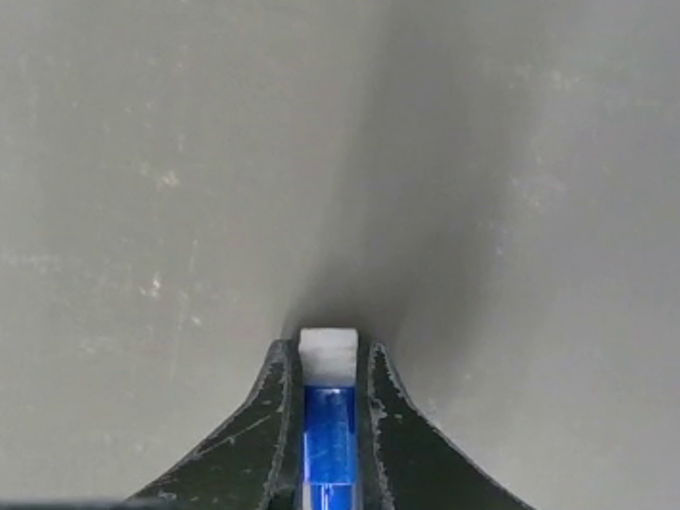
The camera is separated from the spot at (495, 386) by 15.5 cm.
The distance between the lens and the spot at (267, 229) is 14.5 cm.
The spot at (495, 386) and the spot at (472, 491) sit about 7.8 cm from each other.
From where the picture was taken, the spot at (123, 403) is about 16.0 cm away.
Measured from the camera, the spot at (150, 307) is 15.2 cm away.
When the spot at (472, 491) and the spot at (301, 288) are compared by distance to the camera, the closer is the spot at (472, 491).
